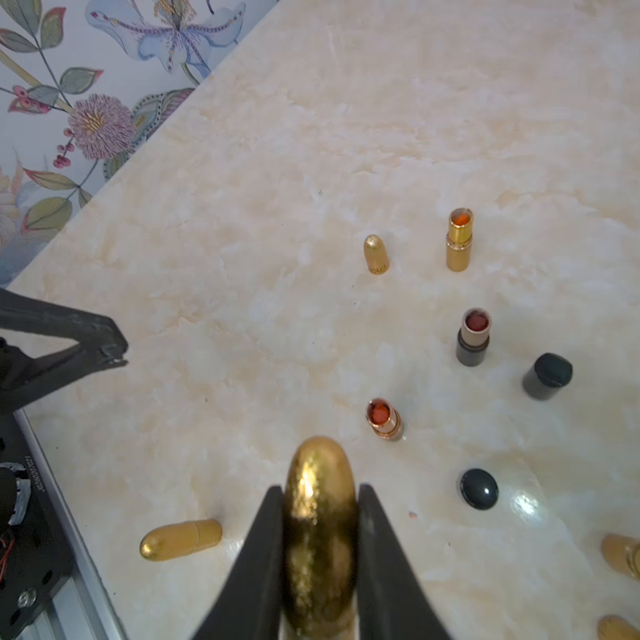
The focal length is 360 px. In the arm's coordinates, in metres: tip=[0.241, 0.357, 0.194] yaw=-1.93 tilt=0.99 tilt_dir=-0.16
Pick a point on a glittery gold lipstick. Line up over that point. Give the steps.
Glittery gold lipstick: at (319, 532)
Spot straight below the gripper: (321, 511)
Offset right in the picture ≈ 0.005 m
Offset up in the picture ≈ -0.004 m
Picture right, in the arm's axes = (cos(yaw), sin(yaw)) = (cos(-1.93), sin(-1.93)) = (-0.352, -0.936)
Picture up, in the arm's axes = (-sin(yaw), cos(yaw)) = (0.936, -0.352)
Move = offset right * picture right + offset up * picture up = 0.005 * (-0.352, -0.936) + (-0.004) * (0.936, -0.352) = (-0.006, -0.003) m
Target = tip + move = (0.241, 0.357) + (-0.006, -0.003) = (0.235, 0.354) m
Length of the move = sqrt((-0.006)^2 + (-0.003)^2) = 0.007 m
Lined up before moving (within 0.02 m)? 0.007 < 0.02, so yes
